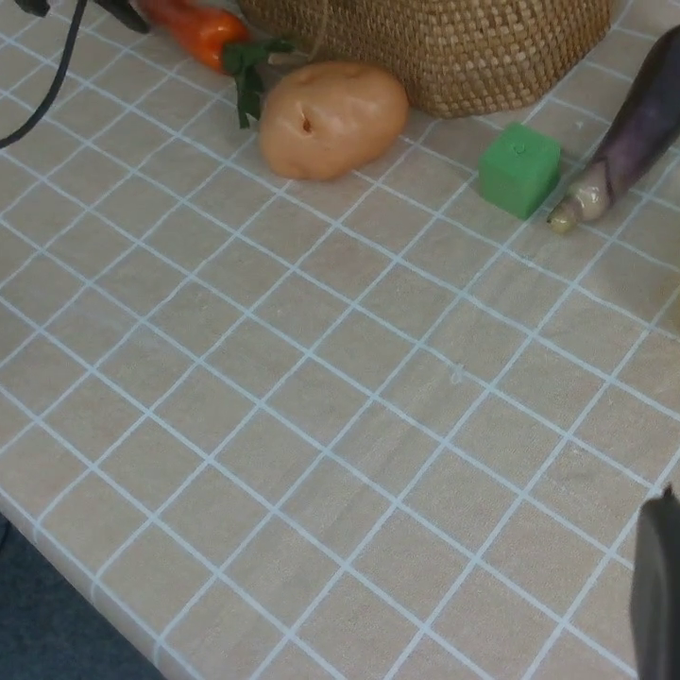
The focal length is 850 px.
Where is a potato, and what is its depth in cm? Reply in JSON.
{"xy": [334, 111], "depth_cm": 50.6}
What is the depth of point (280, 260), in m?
0.521
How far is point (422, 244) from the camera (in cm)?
51.4
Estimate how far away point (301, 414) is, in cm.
46.2
